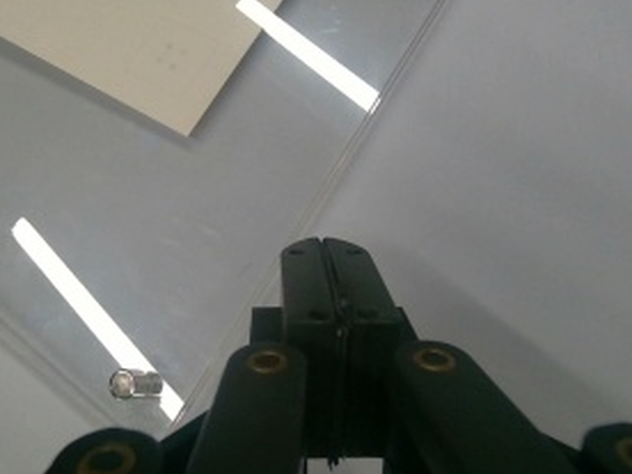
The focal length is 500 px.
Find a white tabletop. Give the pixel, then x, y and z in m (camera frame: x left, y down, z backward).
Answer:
[596, 179], at (-0.073, -0.015, -0.136)

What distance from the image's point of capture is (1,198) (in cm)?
17.4

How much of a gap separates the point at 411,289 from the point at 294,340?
64 mm

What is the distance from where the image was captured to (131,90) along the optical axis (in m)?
0.179

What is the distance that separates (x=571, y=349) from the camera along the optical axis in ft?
0.408

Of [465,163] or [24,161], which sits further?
[24,161]

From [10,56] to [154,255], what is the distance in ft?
0.383

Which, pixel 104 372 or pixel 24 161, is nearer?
pixel 104 372

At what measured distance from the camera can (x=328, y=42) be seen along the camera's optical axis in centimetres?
16.6

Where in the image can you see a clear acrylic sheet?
(138, 214)

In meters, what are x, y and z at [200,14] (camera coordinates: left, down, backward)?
(0.043, -0.082, -0.183)

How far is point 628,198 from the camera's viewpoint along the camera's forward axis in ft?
0.437

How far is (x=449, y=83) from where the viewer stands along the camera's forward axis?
15.3cm

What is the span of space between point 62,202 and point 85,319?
0.146 feet

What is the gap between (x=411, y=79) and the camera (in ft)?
0.511

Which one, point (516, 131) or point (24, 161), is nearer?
point (516, 131)

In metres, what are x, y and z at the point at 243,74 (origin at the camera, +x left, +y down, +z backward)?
(0.025, -0.056, -0.170)

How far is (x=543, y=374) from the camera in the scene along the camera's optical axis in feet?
0.406
